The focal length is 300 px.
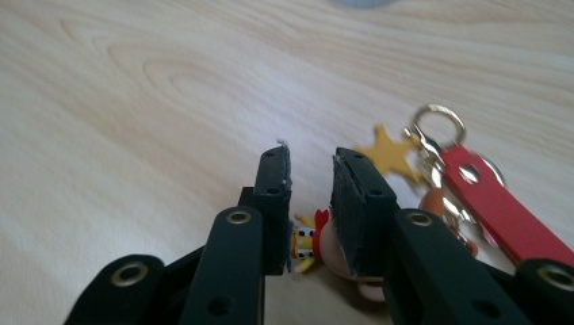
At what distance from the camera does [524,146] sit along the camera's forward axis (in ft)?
0.43

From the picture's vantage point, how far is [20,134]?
0.505 feet

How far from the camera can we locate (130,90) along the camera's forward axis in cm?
16.1

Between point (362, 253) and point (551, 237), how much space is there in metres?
0.09

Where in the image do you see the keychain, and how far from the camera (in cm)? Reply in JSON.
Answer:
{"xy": [473, 197], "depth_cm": 12.1}

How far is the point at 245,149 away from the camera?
5.52 inches

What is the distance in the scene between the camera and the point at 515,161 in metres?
0.13

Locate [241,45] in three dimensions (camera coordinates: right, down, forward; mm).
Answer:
(-26, -67, 168)

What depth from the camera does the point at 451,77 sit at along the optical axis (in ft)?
0.49

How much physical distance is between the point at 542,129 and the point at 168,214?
0.568ft

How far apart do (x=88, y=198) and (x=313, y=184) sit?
104 mm

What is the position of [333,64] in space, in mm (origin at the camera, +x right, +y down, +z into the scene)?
(25, -52, 157)

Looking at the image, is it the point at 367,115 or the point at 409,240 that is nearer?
the point at 409,240

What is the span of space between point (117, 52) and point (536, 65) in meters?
0.23

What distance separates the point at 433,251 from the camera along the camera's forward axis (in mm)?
61

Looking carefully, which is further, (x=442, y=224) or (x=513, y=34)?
(x=513, y=34)

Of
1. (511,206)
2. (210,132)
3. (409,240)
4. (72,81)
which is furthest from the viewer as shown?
(72,81)

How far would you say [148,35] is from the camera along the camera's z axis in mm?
177
